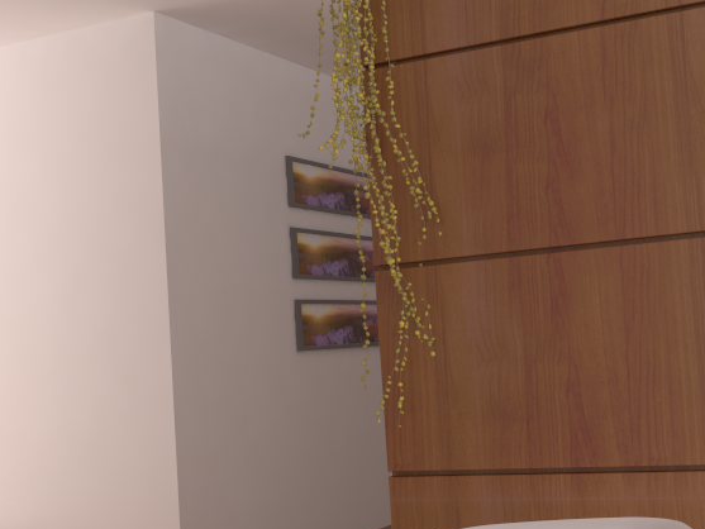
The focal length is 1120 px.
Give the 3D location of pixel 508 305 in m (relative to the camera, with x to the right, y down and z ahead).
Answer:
(0.29, 0.08, 2.07)

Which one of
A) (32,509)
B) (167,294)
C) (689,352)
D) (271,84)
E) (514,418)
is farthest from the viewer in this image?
(271,84)

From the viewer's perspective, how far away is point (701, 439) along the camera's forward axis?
1884 millimetres

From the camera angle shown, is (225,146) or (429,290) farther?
(225,146)

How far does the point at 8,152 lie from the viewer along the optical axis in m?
5.07

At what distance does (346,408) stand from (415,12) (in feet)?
12.5

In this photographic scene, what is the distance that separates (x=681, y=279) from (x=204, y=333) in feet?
10.3

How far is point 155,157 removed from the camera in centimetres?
467

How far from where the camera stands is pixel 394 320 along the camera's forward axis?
2182 millimetres

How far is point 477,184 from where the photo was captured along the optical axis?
6.90 ft

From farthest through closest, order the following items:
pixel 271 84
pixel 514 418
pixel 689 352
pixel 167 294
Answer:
1. pixel 271 84
2. pixel 167 294
3. pixel 514 418
4. pixel 689 352

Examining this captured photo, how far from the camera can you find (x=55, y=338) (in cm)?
489

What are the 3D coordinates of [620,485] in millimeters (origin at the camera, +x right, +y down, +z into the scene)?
(472, 389, 1951)

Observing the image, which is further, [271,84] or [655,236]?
[271,84]

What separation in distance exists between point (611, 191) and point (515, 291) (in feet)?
0.84

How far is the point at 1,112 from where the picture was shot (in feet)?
16.7

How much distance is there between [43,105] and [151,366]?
4.15 ft

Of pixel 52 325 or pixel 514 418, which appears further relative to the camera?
pixel 52 325

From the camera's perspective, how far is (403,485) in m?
2.16

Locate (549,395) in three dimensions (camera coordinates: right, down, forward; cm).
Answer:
(36, 24, 202)

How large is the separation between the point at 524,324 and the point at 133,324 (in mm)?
2909

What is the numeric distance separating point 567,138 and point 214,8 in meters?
2.97

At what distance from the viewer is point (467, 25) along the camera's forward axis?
6.98 ft
